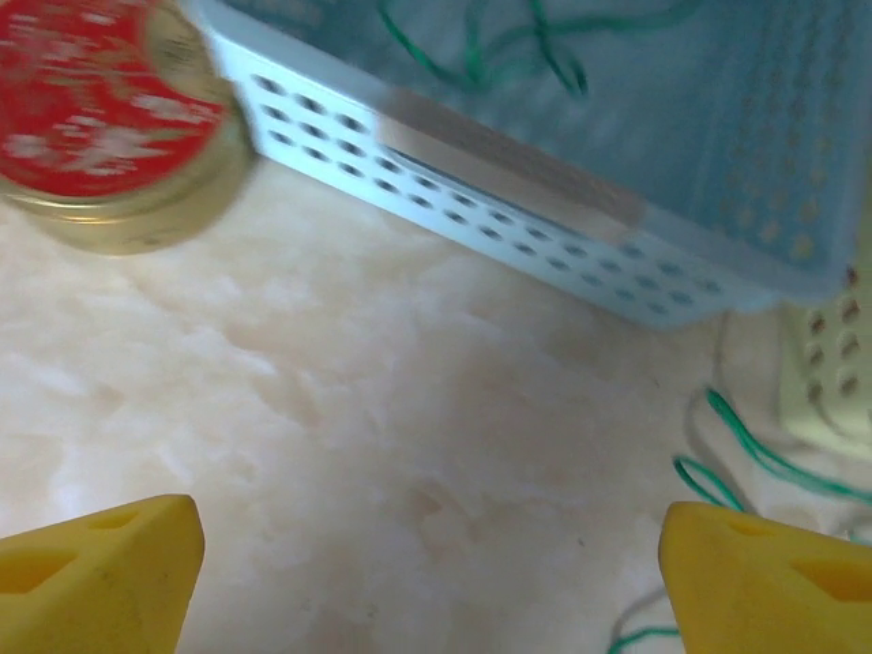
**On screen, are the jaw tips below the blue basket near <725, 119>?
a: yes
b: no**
a: yes

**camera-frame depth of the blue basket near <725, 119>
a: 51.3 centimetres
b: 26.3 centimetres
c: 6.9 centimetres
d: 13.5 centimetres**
b: 26.3 centimetres

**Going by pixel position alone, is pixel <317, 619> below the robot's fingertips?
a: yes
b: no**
a: yes

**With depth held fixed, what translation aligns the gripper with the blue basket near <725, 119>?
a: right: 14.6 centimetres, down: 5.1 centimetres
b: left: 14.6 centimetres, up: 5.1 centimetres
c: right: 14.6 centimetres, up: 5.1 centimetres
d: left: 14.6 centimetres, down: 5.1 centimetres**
c: right: 14.6 centimetres, up: 5.1 centimetres

